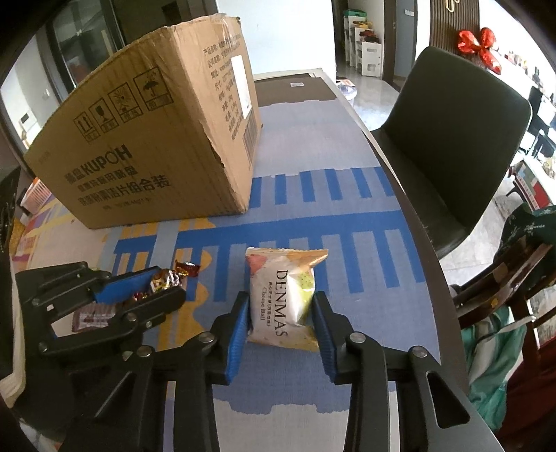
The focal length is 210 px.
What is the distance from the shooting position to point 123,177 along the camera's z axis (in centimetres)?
12.6

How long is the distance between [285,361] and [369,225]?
113mm

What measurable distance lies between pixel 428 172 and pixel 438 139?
0.322 feet

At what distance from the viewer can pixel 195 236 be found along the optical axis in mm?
170

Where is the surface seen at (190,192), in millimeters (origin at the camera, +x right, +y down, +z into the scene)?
(-68, -35, 147)

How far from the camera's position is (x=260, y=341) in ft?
0.34

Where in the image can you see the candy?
(165, 278)

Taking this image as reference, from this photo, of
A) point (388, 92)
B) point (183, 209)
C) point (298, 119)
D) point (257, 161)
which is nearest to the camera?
point (183, 209)

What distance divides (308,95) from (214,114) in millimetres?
272

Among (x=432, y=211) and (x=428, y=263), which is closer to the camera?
(x=428, y=263)

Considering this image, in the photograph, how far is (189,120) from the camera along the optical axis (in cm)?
9.4

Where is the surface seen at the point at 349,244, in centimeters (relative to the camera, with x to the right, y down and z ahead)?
(4.8, 0.4, 14.8)

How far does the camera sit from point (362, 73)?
232.0 centimetres

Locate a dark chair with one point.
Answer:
(455,139)

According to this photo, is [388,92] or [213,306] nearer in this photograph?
[213,306]

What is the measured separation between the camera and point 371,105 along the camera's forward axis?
1.73 meters

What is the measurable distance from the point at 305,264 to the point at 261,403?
0.291 feet

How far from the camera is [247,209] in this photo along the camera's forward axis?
0.18m

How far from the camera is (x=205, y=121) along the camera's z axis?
3.85 inches

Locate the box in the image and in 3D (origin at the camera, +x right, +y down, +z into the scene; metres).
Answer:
(149, 150), at (-0.083, -0.056, 0.108)
